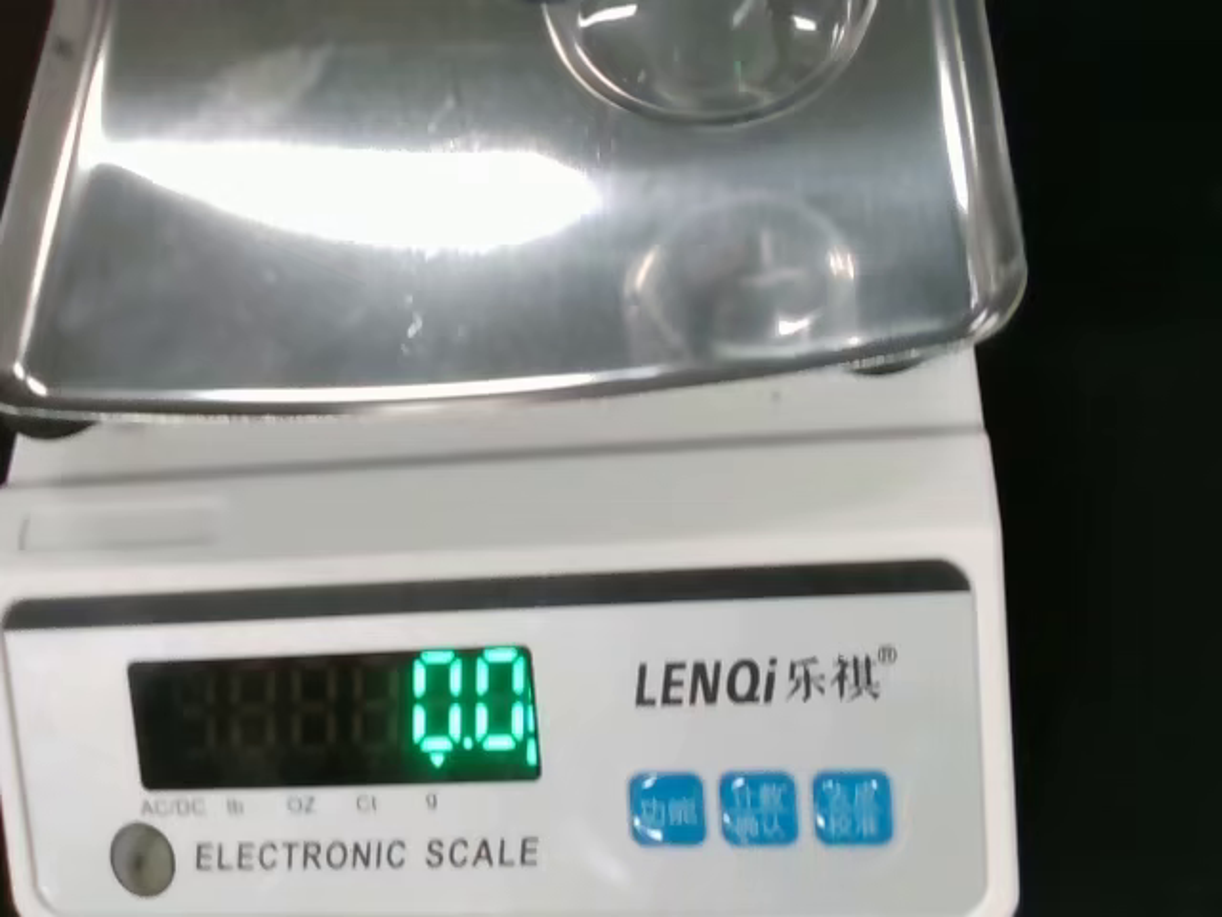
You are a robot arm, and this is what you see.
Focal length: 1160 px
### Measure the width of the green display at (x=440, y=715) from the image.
Roughly 2.4 centimeters.

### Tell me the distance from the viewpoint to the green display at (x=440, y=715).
Roughly 21.3 centimeters.

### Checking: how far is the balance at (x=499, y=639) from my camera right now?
Roughly 21.1 centimeters.

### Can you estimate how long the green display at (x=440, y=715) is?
Roughly 7.7 centimeters.

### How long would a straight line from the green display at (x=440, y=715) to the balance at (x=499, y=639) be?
Roughly 1.8 centimeters.

